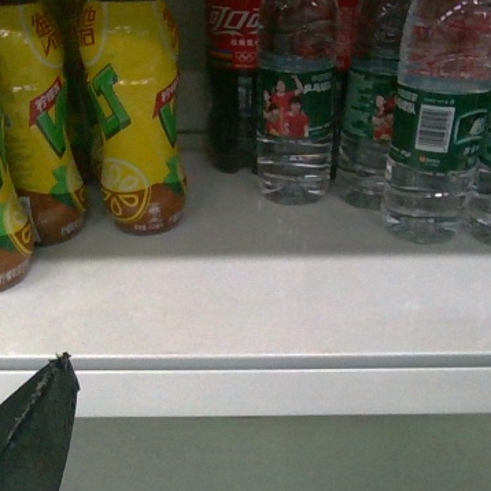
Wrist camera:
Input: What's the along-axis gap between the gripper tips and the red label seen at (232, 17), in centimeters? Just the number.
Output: 42.1
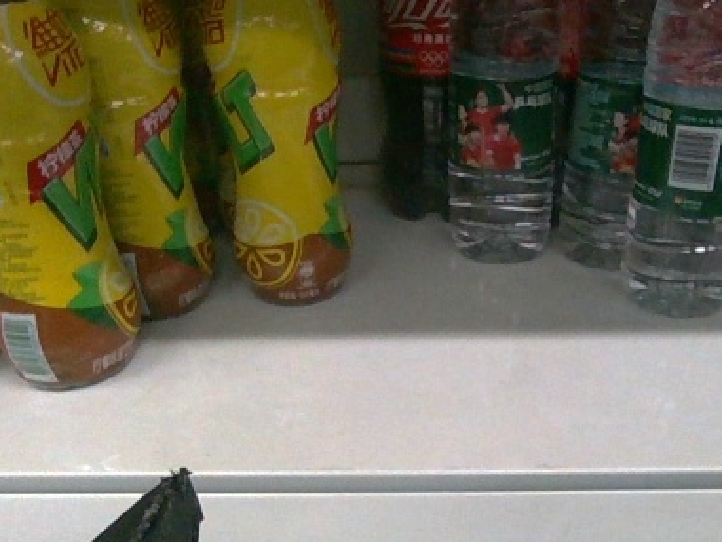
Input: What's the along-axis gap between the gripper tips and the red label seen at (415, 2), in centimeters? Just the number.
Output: 42.1
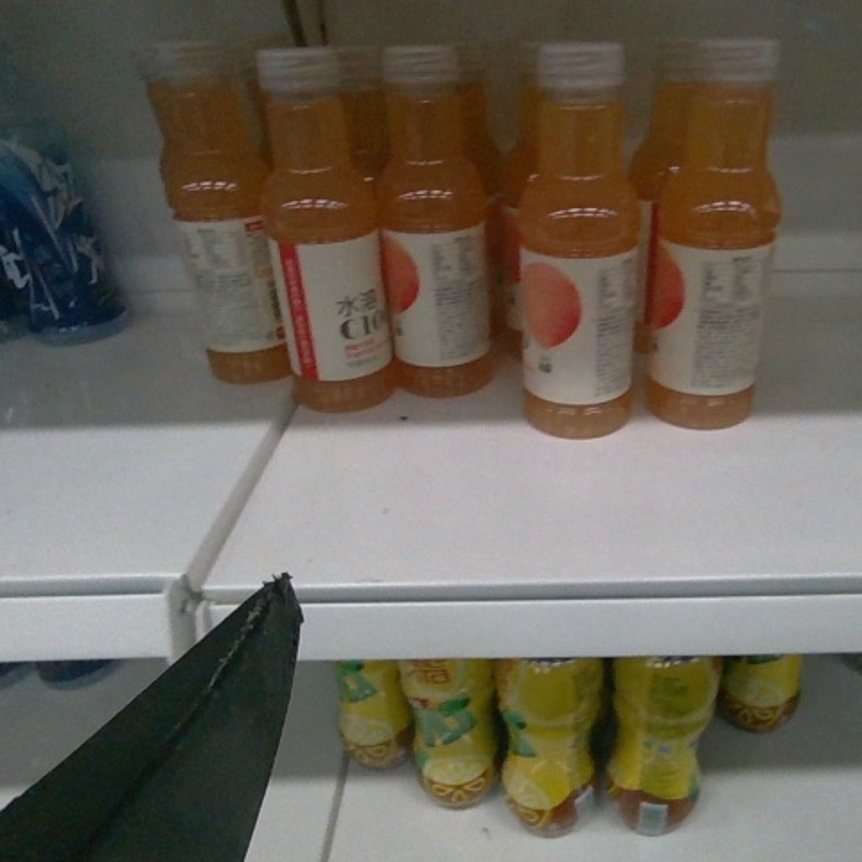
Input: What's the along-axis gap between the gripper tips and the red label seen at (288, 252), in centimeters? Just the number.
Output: 31.5
